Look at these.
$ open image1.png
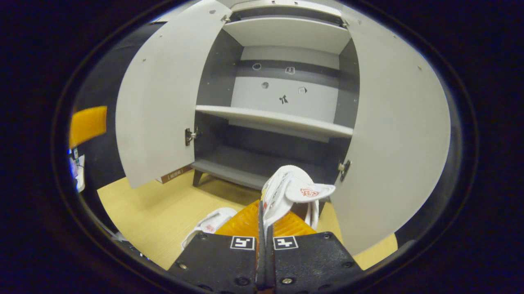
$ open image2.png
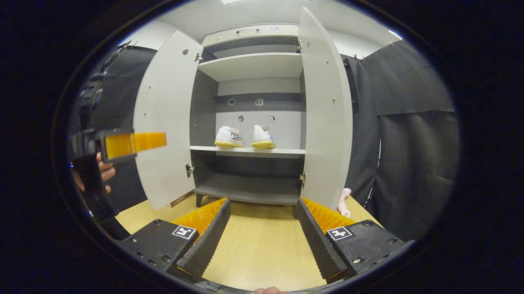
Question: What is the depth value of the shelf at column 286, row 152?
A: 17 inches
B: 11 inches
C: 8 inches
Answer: A

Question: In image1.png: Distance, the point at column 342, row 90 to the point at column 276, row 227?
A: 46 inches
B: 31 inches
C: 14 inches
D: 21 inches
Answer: D

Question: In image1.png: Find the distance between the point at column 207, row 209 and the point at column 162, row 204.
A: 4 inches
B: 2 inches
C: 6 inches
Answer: C

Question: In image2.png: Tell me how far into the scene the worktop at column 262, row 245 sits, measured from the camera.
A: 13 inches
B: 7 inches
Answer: A

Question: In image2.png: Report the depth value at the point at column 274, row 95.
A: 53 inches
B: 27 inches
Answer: B

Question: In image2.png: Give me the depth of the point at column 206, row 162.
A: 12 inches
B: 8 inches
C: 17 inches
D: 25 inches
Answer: D

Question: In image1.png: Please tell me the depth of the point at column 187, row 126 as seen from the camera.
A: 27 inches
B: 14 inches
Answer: B

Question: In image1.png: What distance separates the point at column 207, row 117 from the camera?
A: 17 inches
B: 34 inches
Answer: A

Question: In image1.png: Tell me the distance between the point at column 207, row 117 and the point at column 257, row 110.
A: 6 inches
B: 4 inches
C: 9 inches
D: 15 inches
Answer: C

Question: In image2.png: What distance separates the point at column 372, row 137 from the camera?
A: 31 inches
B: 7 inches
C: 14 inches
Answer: A

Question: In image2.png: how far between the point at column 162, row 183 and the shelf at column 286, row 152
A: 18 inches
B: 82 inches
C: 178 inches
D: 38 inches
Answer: A

